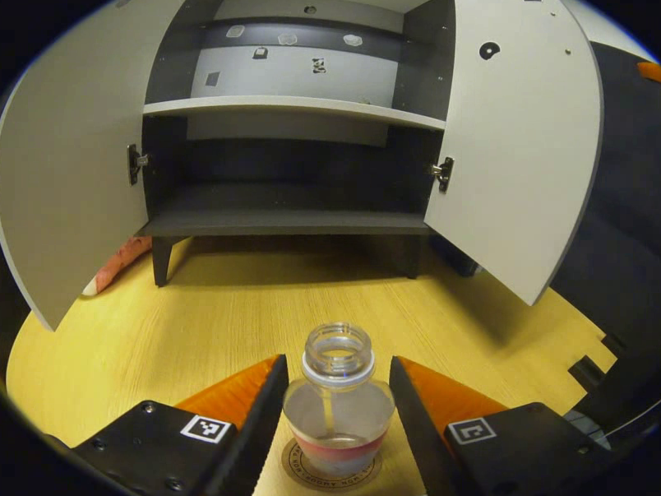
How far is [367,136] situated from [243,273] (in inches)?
16.78

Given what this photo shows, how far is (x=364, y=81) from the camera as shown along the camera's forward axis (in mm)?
507

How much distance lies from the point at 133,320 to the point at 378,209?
1.474ft

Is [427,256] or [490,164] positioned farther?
[427,256]

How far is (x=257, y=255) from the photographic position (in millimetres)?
494

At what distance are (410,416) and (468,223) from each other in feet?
0.937

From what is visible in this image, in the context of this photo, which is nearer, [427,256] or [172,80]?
[172,80]

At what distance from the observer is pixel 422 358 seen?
298mm

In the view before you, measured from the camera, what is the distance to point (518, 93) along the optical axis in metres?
0.191

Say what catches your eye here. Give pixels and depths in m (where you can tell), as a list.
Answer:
- yellow wooden bench (212, 321): 0.329 m
- round brown coaster (332, 483)
- grey cabinet (294, 107): 0.297 m

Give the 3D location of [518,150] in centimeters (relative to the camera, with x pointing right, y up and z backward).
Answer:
(20.4, 12.4, -21.6)

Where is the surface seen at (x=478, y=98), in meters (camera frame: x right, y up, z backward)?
(0.196, 0.231, -0.258)

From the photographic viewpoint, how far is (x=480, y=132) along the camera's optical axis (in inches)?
10.64

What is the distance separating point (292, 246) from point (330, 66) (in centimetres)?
48.4

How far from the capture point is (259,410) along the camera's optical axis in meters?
0.088

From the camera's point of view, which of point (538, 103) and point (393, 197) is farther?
point (393, 197)

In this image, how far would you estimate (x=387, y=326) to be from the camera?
35.2 cm

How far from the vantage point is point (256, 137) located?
50.5 cm
